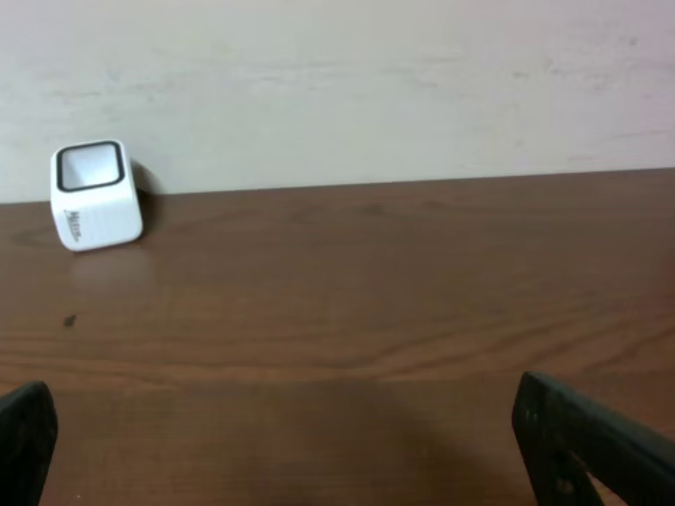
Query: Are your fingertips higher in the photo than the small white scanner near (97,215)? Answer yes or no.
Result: No.
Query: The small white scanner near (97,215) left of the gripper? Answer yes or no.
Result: Yes.
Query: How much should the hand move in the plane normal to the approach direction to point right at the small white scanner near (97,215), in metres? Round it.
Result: 0.19 m left, 0.09 m down.
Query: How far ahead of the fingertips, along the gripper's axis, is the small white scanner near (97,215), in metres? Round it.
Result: 0.38 m.
